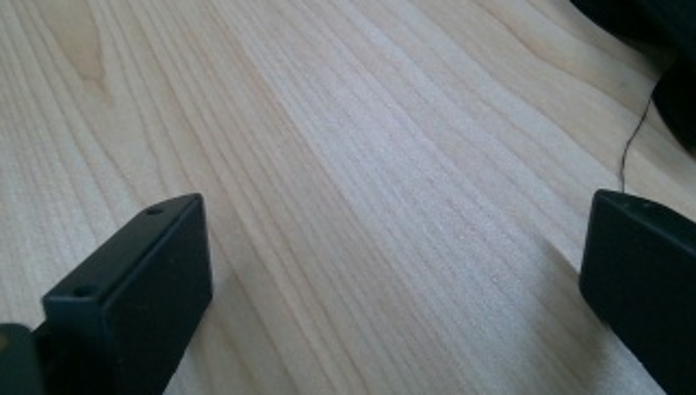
- estimated 3D distance, pixel x=640, y=94 to pixel x=308, y=352: 11 centimeters.
- estimated 3D distance, pixel x=436, y=109 to pixel x=252, y=361: 8 centimeters.
- estimated 3D distance, pixel x=668, y=276 to pixel x=35, y=252: 12 centimeters.
- pixel x=252, y=361 camera distance: 9 centimeters.
